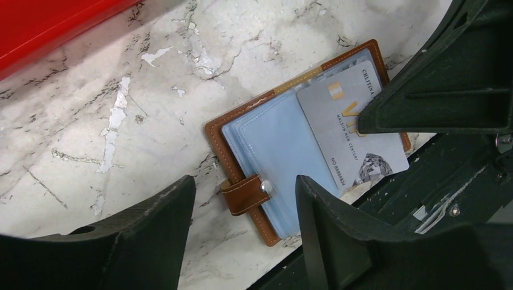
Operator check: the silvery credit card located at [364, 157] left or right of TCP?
Right.
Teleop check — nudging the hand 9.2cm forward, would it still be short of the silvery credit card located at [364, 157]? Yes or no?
No.
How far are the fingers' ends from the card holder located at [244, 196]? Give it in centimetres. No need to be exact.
3cm.
